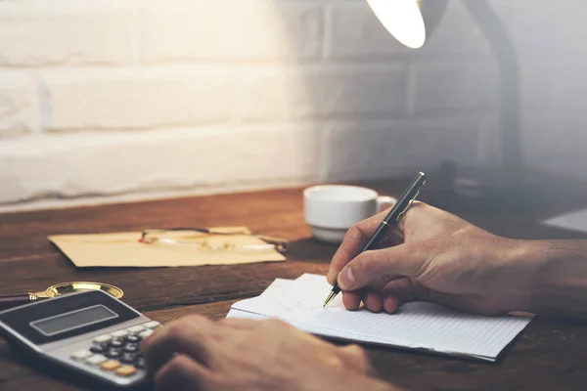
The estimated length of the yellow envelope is 207 millimeters.
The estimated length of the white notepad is 206 millimeters.
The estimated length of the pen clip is 37 millimeters.
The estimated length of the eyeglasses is 131 millimeters.
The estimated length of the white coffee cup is 83 millimeters.
